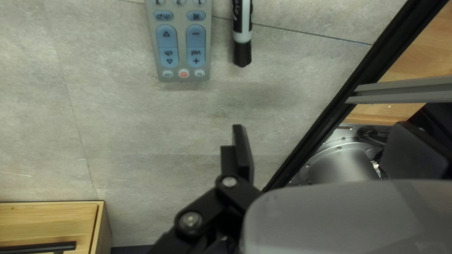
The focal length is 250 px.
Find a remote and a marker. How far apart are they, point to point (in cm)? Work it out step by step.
Remote: at (179, 17), depth ≈ 18.6 cm
Marker: at (239, 10), depth ≈ 19.5 cm
Offset across the image ≈ 4.5 cm
Depth offset = 19.5 - 18.6 = 0.9 cm
Total distance = sqrt(offset across the image^2 + depth offset^2) = sqrt(4.5^2 + 0.9^2) = 4.6 cm
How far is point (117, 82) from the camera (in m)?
0.251
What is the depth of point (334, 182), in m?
0.368
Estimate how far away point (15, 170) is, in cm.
34.2
